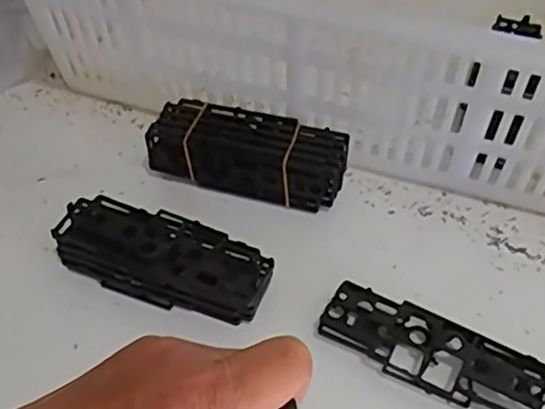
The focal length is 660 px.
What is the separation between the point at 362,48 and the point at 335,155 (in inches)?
2.86

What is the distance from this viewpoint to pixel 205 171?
0.456 metres

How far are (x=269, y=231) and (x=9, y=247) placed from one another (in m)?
0.169

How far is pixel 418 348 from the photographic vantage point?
0.373 metres

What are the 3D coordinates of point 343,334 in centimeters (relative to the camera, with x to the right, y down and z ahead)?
(4.1, 7.4, 37.8)

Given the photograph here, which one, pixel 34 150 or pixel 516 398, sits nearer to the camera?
pixel 516 398

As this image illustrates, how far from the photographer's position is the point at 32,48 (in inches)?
21.08

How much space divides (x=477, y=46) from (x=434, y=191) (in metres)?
0.127

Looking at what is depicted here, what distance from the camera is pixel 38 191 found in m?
0.459

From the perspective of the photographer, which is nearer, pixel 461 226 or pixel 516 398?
pixel 516 398

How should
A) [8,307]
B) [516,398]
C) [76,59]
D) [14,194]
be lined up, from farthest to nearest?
[76,59], [14,194], [8,307], [516,398]

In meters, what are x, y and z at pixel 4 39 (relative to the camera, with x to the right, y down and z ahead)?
(-0.225, -0.138, 0.553)

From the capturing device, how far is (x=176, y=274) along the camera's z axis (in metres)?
0.371

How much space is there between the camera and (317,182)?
0.433 metres

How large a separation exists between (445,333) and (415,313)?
2.0cm

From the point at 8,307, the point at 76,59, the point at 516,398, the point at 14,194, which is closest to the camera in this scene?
the point at 516,398

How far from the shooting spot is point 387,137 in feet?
1.477

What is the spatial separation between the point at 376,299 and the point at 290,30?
170mm

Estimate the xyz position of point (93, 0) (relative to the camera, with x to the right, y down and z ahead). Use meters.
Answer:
(-0.119, -0.135, 0.440)

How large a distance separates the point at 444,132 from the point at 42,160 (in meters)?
0.281

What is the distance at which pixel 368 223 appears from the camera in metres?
0.448

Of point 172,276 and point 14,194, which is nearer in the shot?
point 172,276

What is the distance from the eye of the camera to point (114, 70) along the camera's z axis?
528 millimetres
